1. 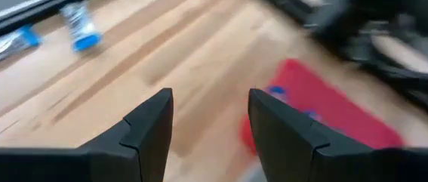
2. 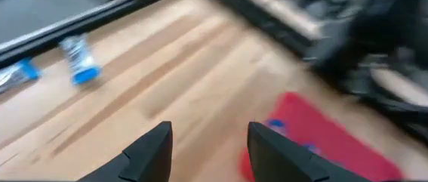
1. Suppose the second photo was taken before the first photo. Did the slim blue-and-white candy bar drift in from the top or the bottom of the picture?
The bottom.
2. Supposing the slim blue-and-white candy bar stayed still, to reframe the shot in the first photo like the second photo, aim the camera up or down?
Up.
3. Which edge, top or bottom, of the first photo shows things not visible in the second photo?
Bottom.
